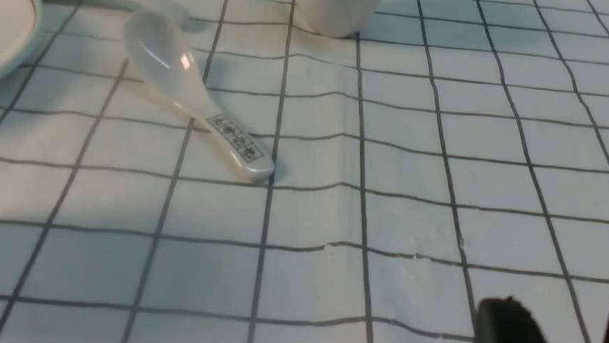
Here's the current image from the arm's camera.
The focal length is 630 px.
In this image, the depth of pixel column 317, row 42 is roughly 42.7 cm.
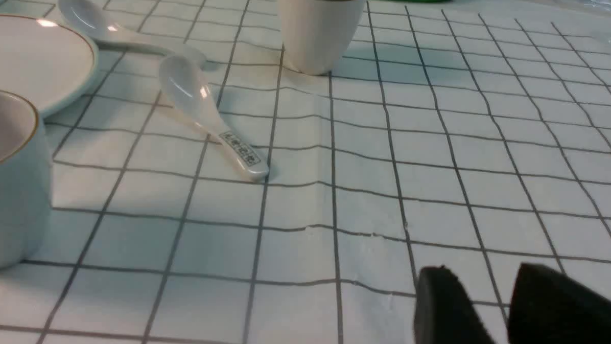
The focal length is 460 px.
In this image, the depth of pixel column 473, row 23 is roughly 56.6 cm.
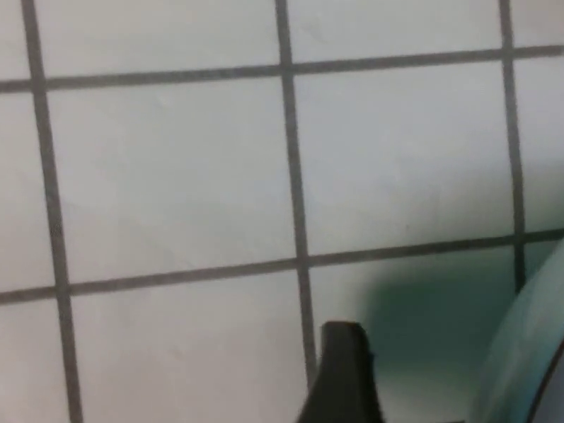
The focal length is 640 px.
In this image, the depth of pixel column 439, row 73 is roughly 13.1 cm.
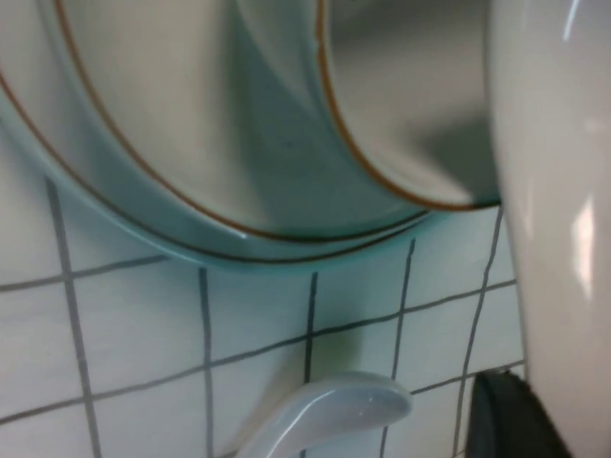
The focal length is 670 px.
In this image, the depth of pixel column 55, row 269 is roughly 19.0 cm.
